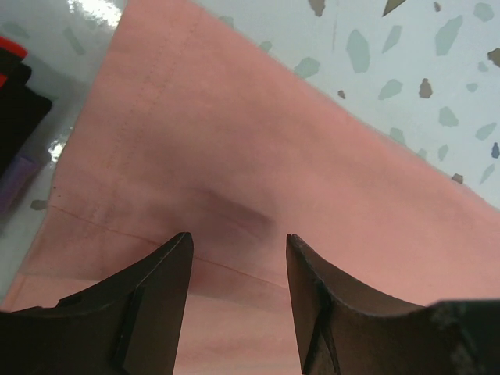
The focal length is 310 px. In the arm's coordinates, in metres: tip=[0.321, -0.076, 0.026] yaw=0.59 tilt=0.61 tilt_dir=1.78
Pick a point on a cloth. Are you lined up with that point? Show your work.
Cloth: pixel (200, 138)
Spot straight below the gripper: (232, 228)
Offset right in the image ≈ -0.015 m
Offset up in the image ≈ 0.048 m
Image right, in the arm's axes = (cos(yaw), sin(yaw)) = (cos(0.59), sin(0.59)) = (0.831, 0.556)
Image up, in the arm's axes = (-sin(yaw), cos(yaw)) = (-0.556, 0.831)
Move = offset right × image right + offset up × image up = -0.015 × (0.831, 0.556) + 0.048 × (-0.556, 0.831) = (-0.039, 0.032) m
Goal = tip + move = (0.321, -0.076) + (-0.039, 0.032) = (0.282, -0.044) m
Length of the move = √((-0.039)² + 0.032²) = 0.050 m
Lined up (within 0.02 m)? 0.050 ≥ 0.02, so no
